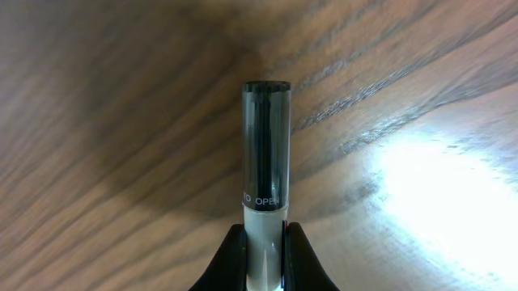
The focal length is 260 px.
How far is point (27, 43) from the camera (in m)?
0.102
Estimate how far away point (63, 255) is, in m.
0.135
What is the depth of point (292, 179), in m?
0.104
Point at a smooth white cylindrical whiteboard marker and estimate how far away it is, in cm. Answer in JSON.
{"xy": [267, 94], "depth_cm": 7.4}
